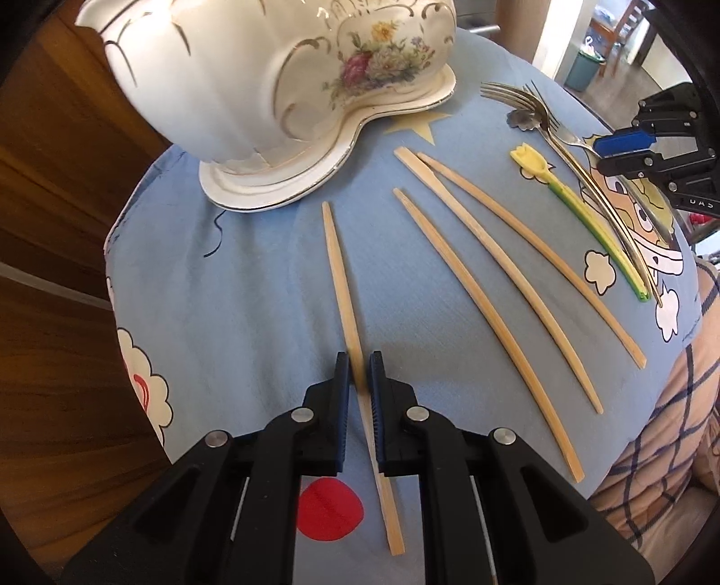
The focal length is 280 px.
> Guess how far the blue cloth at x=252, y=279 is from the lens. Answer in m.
0.137 m
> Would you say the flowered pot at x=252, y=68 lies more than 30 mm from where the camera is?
Yes
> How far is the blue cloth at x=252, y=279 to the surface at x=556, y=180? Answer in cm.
19.3 cm
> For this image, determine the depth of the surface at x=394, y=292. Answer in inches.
5.1 in
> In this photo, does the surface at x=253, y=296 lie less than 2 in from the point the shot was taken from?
No
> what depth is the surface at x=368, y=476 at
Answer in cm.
11.1 cm
